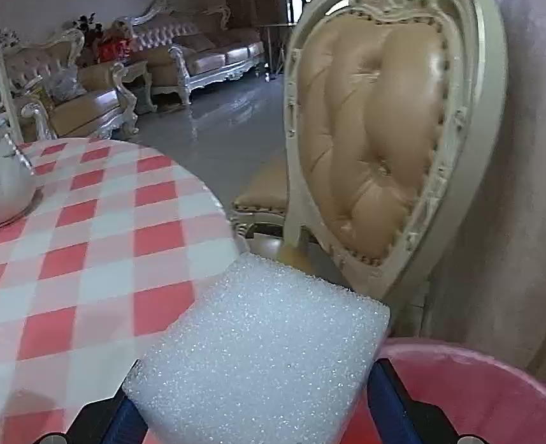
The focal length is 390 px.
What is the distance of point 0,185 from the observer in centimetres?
44.4

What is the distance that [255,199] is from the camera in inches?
44.75

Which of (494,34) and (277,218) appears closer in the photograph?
(494,34)

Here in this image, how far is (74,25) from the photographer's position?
3227mm

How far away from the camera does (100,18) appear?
3529 millimetres

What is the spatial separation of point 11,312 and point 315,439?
367 mm

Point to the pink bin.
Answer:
[515,411]

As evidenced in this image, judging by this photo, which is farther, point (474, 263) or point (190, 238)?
point (474, 263)

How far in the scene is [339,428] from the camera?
0.255 ft

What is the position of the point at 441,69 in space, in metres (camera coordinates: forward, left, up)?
(0.394, -0.189, 0.177)

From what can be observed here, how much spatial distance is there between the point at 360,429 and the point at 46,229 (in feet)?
1.45

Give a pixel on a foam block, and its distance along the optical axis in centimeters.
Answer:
(260, 385), 8.5 centimeters

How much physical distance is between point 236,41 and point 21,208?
16.550ft

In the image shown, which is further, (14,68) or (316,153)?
(14,68)

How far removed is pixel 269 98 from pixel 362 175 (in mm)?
3926

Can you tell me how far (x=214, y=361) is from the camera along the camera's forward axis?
0.09 meters

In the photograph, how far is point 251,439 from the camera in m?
0.07

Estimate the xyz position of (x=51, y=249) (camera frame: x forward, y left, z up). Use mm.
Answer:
(413, 262, -27)

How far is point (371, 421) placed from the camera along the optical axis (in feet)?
0.91
